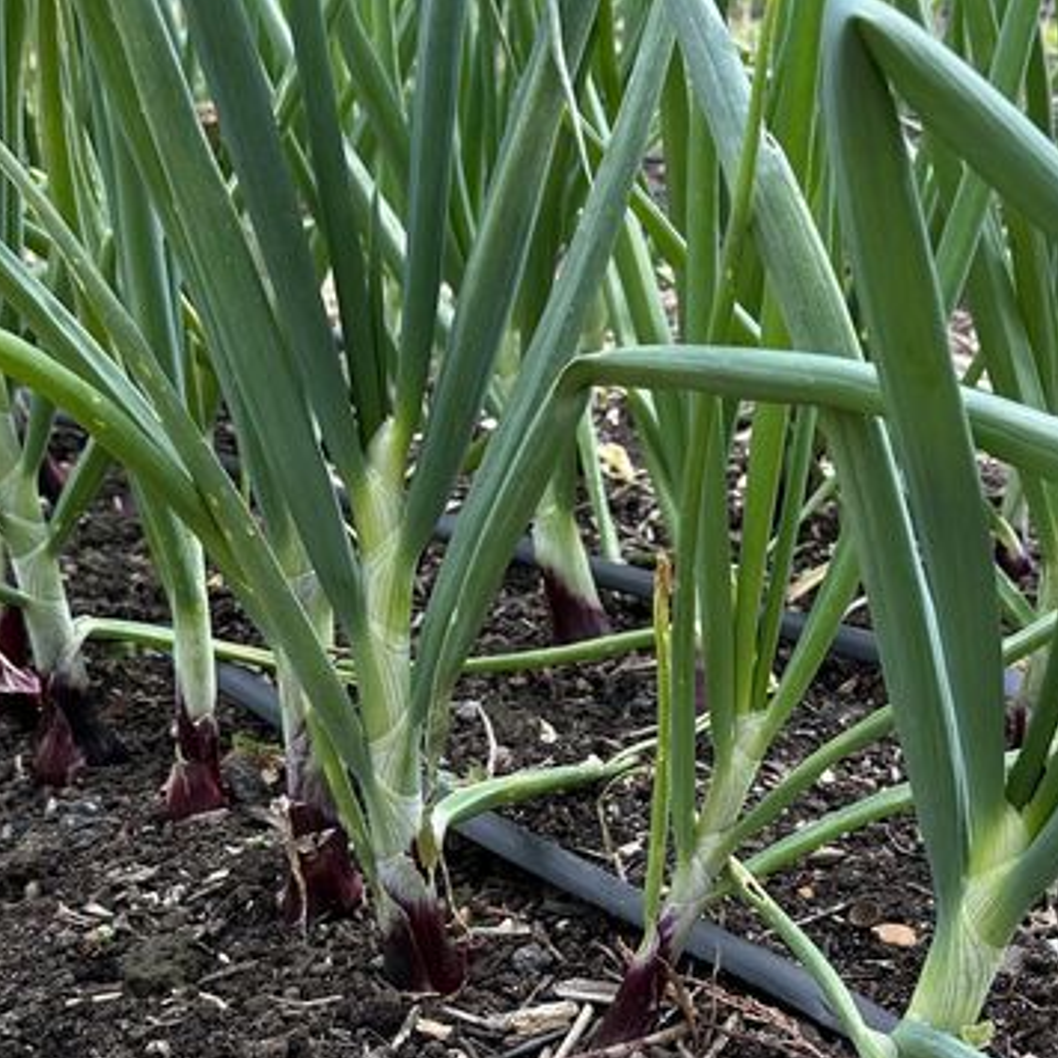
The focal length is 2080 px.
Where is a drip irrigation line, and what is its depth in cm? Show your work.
Pixel: (607, 890)
Edge pixels: (221, 682), (887, 1032)
Span in the image = sqrt((887 - 221)**2 + (1032 - 682)**2) = 752 px
True span ~ 26.6 cm
Depth = focal length * true span / span in the image = 2080 * 26.6 / 752 = 73.6 cm
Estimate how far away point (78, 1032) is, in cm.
69.2
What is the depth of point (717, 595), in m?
0.595
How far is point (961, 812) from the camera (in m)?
0.530
